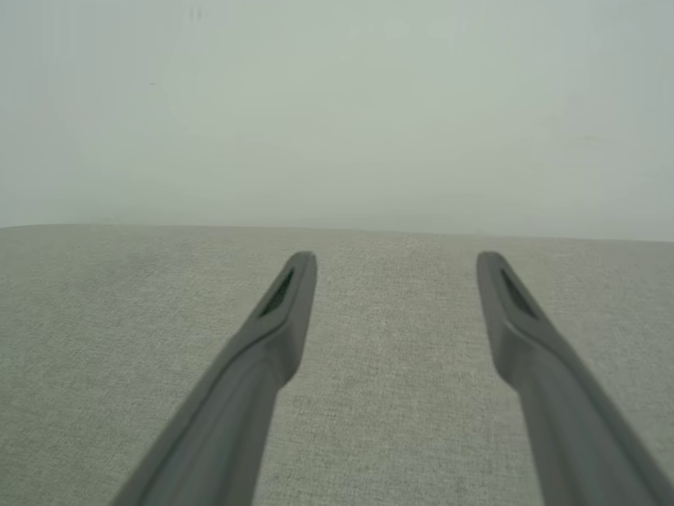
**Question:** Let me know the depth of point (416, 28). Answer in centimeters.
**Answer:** 50.3

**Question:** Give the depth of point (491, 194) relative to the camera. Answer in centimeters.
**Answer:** 58.4

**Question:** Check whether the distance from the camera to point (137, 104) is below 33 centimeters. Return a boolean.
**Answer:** False

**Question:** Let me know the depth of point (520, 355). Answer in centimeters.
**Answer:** 7.6

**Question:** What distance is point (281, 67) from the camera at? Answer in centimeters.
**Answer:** 58.0

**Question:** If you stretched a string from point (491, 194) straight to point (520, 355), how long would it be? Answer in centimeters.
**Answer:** 55.7

